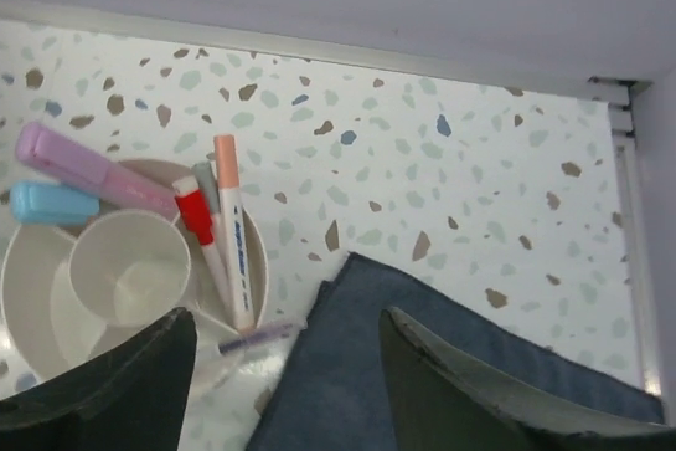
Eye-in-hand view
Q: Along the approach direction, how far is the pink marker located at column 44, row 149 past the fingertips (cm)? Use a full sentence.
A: To be level with the pink marker located at column 44, row 149, the gripper must still advance 11.8 centimetres.
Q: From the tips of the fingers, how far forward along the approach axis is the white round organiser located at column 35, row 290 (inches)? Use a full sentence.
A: To be level with the white round organiser located at column 35, row 290, the gripper must still advance 3.5 inches.
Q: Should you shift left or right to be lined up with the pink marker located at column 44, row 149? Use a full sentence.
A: To reach the pink marker located at column 44, row 149, the hand has to go left.
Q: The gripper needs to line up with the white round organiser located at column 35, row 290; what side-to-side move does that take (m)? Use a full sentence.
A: The side offset from the fingertips to the white round organiser located at column 35, row 290 works out to 0.151 metres to the left.
